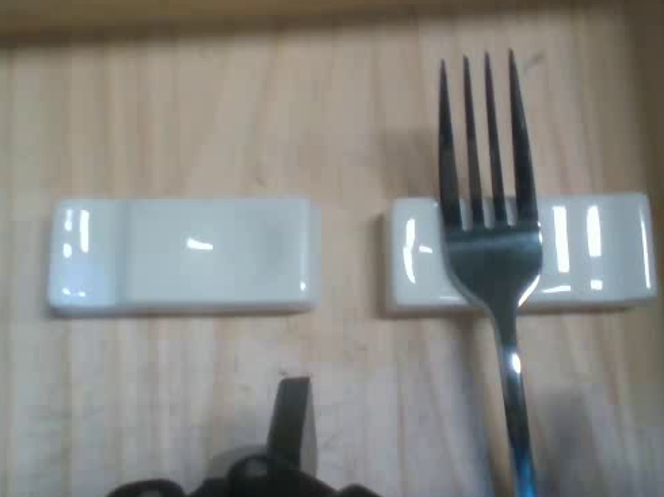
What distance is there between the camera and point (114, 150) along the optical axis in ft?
0.826

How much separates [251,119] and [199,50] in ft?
0.091

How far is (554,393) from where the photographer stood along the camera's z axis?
9.27 inches

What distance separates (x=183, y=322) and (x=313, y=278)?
4.1cm

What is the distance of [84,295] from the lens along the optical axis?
8.97 inches

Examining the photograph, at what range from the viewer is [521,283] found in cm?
22.4

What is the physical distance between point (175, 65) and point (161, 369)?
94mm

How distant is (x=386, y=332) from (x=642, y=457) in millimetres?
80

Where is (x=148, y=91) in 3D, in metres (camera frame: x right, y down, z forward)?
(-0.057, -0.049, 0.255)

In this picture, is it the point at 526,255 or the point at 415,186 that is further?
the point at 415,186

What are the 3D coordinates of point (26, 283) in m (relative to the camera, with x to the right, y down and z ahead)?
(-0.090, 0.010, 0.244)

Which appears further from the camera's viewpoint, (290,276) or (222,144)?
(222,144)

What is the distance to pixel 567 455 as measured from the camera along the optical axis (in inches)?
9.14

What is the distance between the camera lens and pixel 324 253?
24.5 centimetres

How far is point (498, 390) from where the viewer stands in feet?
0.775

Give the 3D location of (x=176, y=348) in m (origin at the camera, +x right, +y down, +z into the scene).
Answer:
(-0.045, 0.029, 0.240)

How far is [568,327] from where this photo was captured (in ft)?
0.783

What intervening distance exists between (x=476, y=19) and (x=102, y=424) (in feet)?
0.548

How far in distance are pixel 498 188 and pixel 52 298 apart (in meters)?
0.126

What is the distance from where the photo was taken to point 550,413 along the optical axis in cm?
23.4
